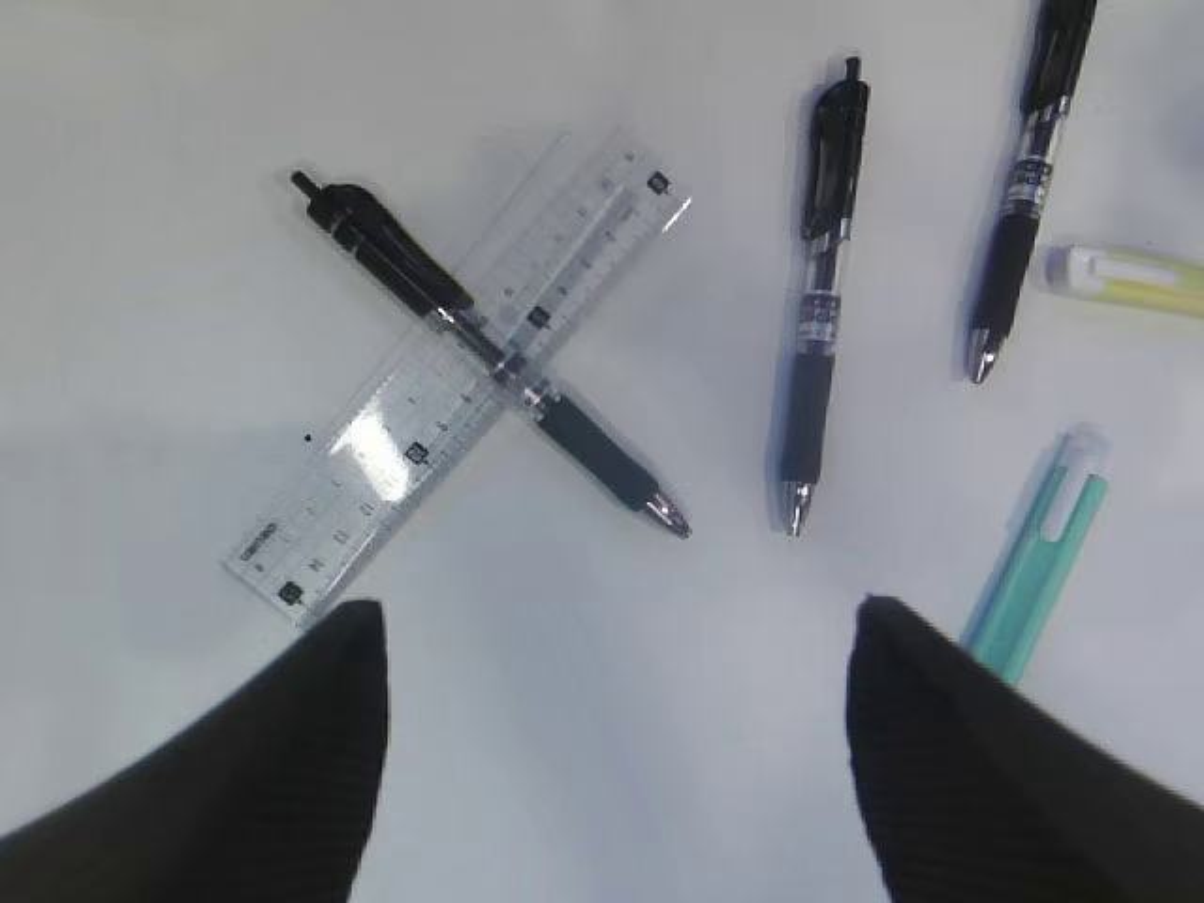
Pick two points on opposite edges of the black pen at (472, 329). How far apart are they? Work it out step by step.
Real size ≈ 14.0 cm
Edges: (322, 188), (689, 533)
Size in the image = √((689 - 322)² + (533 - 188)²) = 504 px
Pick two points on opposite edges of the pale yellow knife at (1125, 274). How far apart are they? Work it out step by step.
Real size ≈ 1.8 cm
Edges: (1120, 306), (1129, 250)
Size in the image = √((1129 - 1120)² + (306 - 250)²) = 57 px
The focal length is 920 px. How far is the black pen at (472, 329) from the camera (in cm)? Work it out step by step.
Distance from the camera = focal length × real size / size in the image = 920 × 14.0 / 504 = 25.6 cm
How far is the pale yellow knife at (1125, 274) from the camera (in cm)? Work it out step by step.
Distance from the camera = focal length × real size / size in the image = 920 × 1.8 / 57 = 29.1 cm
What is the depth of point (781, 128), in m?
0.285
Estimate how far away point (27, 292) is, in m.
0.243
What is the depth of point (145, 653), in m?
0.242
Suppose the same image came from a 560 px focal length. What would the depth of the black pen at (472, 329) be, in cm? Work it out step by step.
Distance from the camera = focal length × real size / size in the image = 560 × 14.0 / 504 = 15.6 cm
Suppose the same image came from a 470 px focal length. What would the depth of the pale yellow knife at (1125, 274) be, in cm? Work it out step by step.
Distance from the camera = focal length × real size / size in the image = 470 × 1.8 / 57 = 14.8 cm
